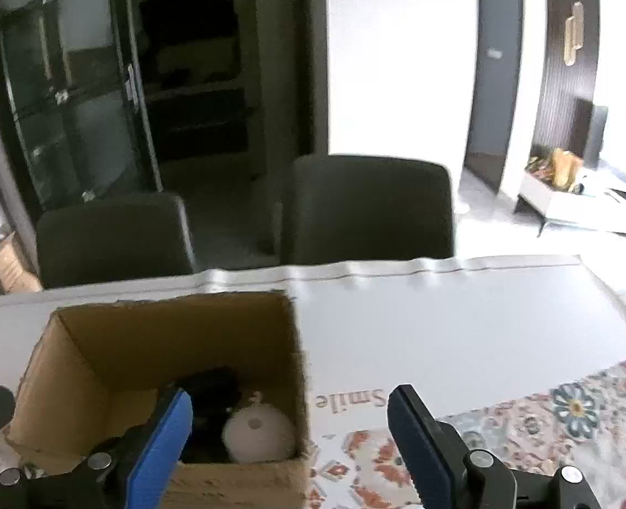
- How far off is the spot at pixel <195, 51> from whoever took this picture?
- Depth: 2.39 m.
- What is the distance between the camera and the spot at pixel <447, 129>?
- It's 1.30 m away.
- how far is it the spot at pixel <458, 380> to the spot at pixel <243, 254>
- My estimate is 1.56 m.
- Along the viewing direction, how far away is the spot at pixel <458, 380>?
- 0.38 m or so.
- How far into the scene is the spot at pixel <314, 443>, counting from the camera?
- Estimated at 0.31 m.
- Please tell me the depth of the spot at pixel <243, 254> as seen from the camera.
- About 1.82 m.
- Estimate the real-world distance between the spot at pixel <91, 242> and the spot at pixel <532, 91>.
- Close to 2.84 m.
